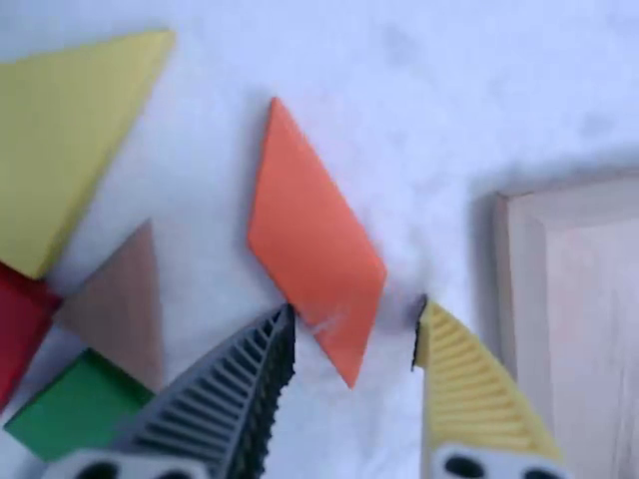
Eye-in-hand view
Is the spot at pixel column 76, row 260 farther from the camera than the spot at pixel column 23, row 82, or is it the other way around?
the spot at pixel column 76, row 260
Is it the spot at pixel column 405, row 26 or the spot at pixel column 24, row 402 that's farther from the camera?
the spot at pixel column 24, row 402
